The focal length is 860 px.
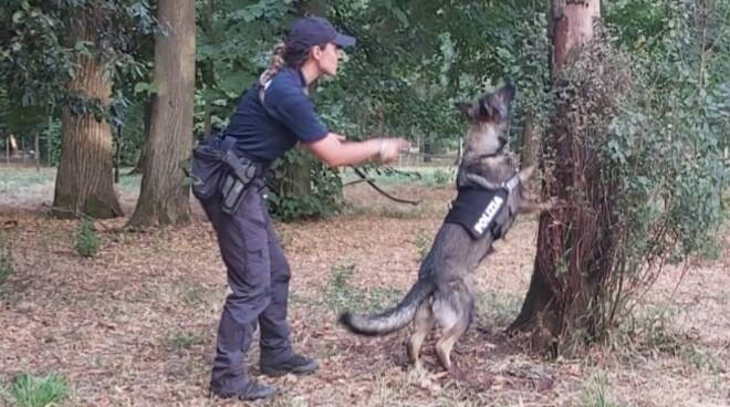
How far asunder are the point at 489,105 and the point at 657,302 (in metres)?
2.78

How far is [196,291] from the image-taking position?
7.44 meters

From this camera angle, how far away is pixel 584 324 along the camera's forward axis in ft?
16.3

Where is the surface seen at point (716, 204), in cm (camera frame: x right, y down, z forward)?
(199, 0, 487)

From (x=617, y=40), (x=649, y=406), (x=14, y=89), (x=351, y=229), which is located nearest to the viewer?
(x=649, y=406)

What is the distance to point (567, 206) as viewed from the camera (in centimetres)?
479

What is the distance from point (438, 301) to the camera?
4.60 metres

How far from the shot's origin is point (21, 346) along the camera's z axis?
5578 millimetres

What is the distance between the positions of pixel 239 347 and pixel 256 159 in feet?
3.18

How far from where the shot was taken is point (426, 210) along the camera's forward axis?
14648mm

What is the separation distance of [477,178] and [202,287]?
3767 mm

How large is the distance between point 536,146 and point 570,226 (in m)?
0.49

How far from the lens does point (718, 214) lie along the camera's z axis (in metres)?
4.95

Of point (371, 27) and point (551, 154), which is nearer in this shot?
point (551, 154)

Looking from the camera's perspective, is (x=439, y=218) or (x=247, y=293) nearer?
(x=247, y=293)

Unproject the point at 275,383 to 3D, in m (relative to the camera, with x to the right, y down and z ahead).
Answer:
(-0.49, 0.98, 4.68)

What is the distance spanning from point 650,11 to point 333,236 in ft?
19.9

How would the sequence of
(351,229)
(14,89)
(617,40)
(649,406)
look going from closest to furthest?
(649,406)
(617,40)
(14,89)
(351,229)

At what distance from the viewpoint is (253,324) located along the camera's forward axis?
445cm

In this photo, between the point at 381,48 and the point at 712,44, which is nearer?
the point at 712,44

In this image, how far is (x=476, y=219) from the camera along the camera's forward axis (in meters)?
4.64

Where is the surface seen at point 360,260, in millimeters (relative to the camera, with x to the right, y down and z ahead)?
(-55, 625, 9422)

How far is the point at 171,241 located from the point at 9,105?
23.9ft
